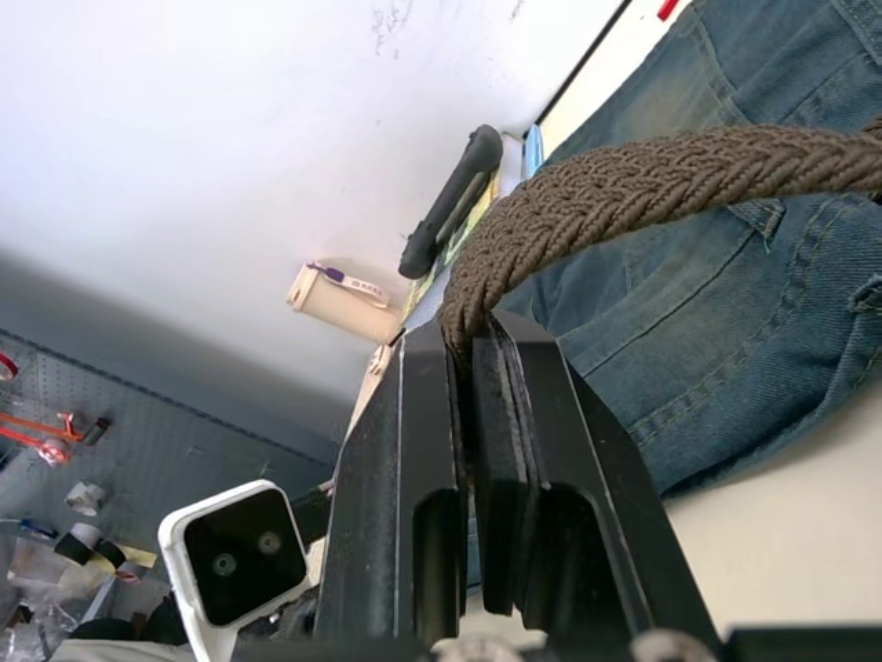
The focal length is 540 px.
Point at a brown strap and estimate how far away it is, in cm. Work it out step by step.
Pixel: (601, 193)
Edges: (448, 285), (829, 131)
Size in the image = sqrt((829 - 448)**2 + (285 - 131)**2) = 411 px
Actual size ~ 5.6 cm
Depth = focal length * actual size / size in the image = 540 * 5.6 / 411 = 7.4 cm
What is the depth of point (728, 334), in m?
0.223
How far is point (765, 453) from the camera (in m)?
0.189
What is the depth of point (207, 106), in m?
0.727
